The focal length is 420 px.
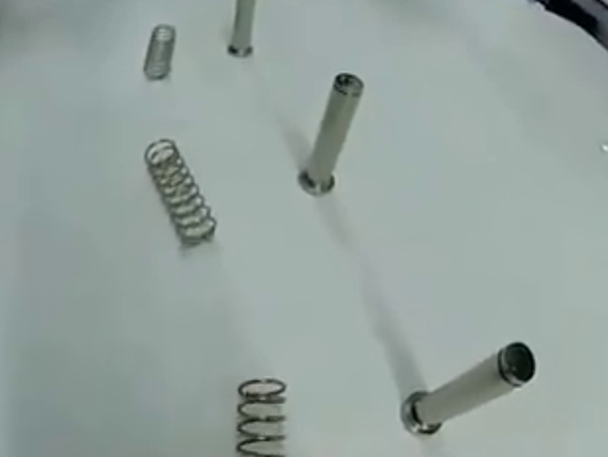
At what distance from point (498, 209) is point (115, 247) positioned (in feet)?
0.65

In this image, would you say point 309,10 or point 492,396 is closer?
point 492,396

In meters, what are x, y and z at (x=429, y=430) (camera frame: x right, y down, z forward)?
(0.048, 0.070, 0.134)

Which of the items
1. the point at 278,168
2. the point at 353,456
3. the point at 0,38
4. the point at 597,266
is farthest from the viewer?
the point at 0,38

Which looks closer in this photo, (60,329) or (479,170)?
(60,329)

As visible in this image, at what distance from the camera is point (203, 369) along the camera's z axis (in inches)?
5.12

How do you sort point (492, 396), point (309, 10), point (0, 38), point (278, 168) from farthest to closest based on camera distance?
point (309, 10)
point (0, 38)
point (278, 168)
point (492, 396)

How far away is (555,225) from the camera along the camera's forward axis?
0.23 metres

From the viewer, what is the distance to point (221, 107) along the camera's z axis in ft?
0.72

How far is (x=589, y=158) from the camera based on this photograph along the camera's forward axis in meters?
0.31

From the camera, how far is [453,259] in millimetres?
188

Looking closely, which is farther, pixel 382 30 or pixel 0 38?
pixel 382 30

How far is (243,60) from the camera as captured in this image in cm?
25.8

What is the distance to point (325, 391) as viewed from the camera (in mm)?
135

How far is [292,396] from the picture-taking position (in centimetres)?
13.1

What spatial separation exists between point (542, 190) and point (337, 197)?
0.16 metres

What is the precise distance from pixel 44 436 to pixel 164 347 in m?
0.05

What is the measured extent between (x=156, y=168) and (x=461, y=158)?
0.17 m

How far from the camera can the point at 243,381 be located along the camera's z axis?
0.430 feet

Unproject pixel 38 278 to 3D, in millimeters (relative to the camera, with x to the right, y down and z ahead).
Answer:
(-101, 16, 136)

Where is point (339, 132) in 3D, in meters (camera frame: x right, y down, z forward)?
(0.015, -0.040, 0.170)

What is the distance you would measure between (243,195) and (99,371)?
96 mm

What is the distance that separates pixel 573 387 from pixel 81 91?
1.005ft
